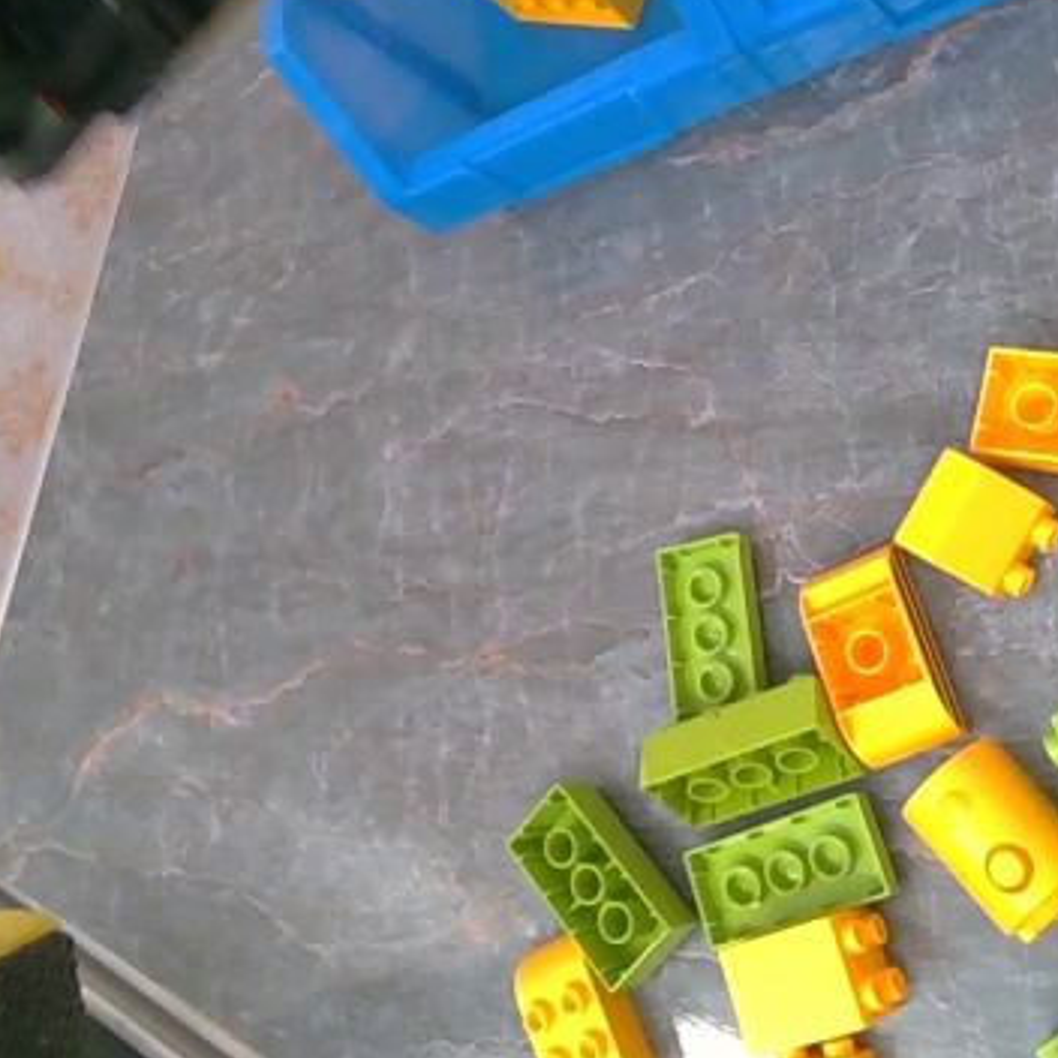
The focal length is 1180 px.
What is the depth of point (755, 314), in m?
0.418
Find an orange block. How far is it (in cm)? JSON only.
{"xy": [981, 813], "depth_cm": 32.0}
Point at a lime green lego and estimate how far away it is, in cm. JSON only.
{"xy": [599, 882], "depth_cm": 38.9}
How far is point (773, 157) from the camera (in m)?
0.424
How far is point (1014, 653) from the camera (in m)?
0.352
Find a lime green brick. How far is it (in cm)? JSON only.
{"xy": [758, 752], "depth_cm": 36.3}
